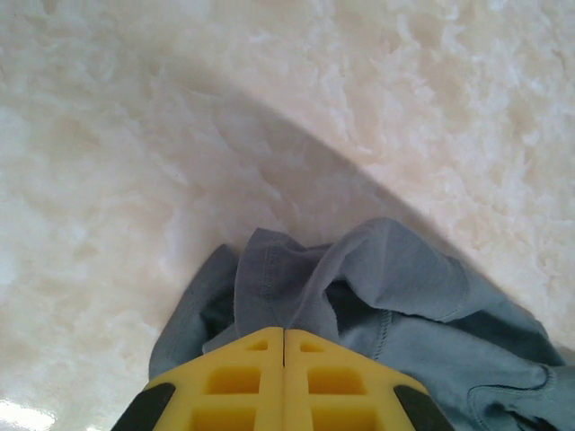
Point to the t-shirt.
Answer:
(378,287)

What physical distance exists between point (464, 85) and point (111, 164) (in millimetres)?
310

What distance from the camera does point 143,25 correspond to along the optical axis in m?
0.23

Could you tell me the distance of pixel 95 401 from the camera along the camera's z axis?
0.21 metres

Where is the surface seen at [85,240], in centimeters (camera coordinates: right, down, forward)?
(-11.9, 1.3, 21.4)

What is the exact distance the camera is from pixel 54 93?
8.44 inches

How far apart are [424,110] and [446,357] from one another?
203 mm

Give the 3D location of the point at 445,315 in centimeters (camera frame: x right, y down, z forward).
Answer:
(11.8, 7.0, 25.3)

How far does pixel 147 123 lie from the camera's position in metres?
0.23

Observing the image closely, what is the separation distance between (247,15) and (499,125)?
0.834 ft

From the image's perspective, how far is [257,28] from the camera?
26.2 centimetres

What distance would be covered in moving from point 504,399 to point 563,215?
0.20 meters

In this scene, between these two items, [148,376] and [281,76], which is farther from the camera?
[281,76]

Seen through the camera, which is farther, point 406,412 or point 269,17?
point 269,17

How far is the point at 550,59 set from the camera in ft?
1.21

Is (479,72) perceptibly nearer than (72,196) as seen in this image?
No

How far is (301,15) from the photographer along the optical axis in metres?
0.28

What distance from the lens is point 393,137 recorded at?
0.967ft
